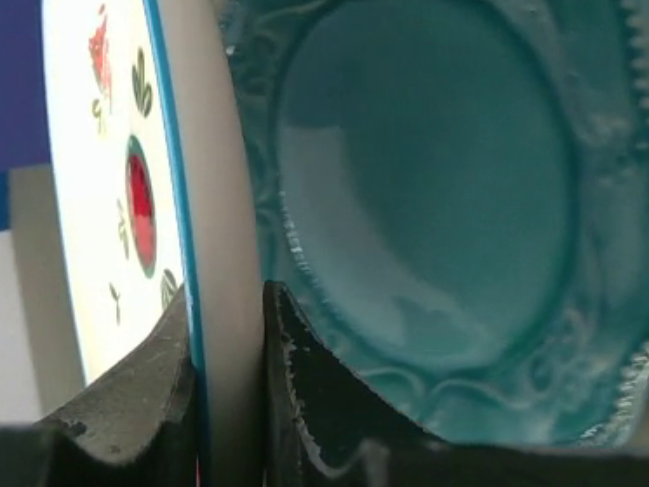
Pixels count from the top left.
Distance from camera to point (588, 73): does it exceed 14 inches? no
closer one? point (237, 253) / point (564, 169) Between point (237, 253) and point (564, 169), the one closer to the camera is point (237, 253).
whats closer to the camera point (500, 120) or point (25, 206) Checking point (500, 120) against point (25, 206), the one with less depth is point (500, 120).
how far is it point (641, 162) to point (25, 206) The actual distance between point (641, 162) and point (25, 206) is close to 23.0 inches.
Which sits further from the lens, point (152, 204) or point (641, 162)? Of point (641, 162) and point (152, 204), the one with the larger depth is point (152, 204).
